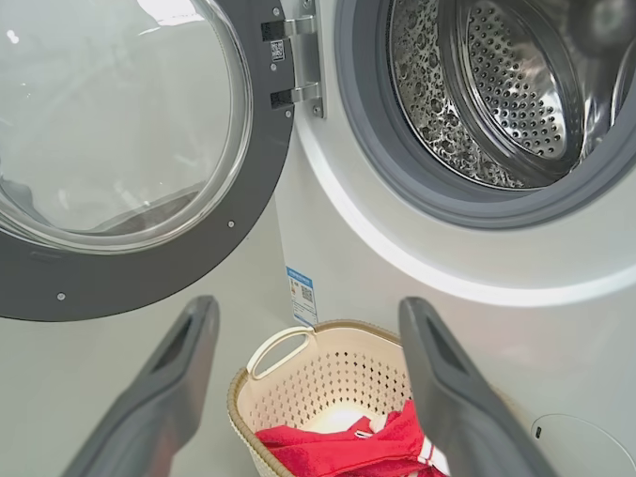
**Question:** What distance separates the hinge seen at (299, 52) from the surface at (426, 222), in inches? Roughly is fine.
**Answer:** Looks like 9 inches.

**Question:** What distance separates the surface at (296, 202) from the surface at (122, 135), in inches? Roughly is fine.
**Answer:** Looks like 10 inches.

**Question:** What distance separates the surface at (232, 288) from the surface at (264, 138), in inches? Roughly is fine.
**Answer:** Looks like 20 inches.

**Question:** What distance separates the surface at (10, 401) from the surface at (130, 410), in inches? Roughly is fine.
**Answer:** Looks like 32 inches.

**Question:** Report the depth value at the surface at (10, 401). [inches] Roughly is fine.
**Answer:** I'd say 27 inches.

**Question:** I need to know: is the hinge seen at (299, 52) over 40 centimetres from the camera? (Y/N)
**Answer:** Y

